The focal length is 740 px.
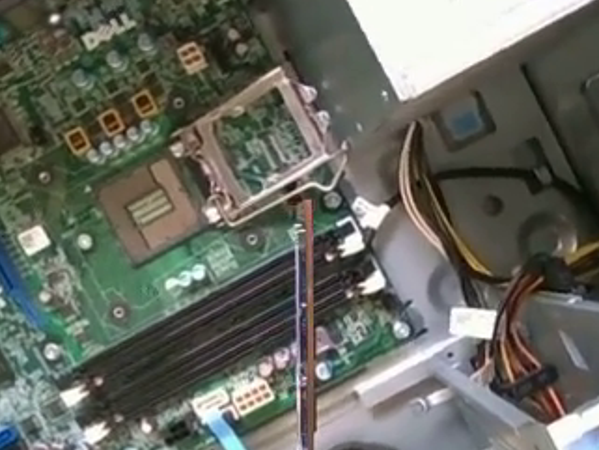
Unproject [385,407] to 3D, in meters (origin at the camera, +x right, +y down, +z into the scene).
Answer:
(0.044, 0.095, 0.376)

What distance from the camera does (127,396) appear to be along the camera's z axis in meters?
0.349

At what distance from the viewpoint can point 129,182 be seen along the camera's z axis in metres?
0.357

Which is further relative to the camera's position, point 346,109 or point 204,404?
point 204,404

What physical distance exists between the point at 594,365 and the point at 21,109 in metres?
0.282

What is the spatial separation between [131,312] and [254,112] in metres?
0.114

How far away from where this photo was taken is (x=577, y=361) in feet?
1.016

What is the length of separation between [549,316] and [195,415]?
171 millimetres

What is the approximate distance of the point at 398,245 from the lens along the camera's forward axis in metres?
0.373

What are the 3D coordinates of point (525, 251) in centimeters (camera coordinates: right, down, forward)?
(11.3, 1.4, 37.8)

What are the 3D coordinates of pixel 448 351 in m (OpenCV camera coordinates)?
(0.074, 0.064, 0.369)

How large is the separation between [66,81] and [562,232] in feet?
0.839

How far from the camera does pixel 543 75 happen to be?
0.369 meters

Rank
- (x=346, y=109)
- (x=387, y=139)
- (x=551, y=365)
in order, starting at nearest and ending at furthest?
(x=346, y=109) → (x=551, y=365) → (x=387, y=139)

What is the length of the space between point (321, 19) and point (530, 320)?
167 mm

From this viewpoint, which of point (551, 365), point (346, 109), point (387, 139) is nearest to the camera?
point (346, 109)

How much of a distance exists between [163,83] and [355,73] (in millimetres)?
133

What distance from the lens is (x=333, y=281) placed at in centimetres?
35.6

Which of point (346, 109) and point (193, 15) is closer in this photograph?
point (346, 109)

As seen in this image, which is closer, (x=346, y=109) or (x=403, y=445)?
(x=346, y=109)

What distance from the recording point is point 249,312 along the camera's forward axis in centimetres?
35.4

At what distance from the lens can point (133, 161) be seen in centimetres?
35.8

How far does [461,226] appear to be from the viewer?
37.5 cm
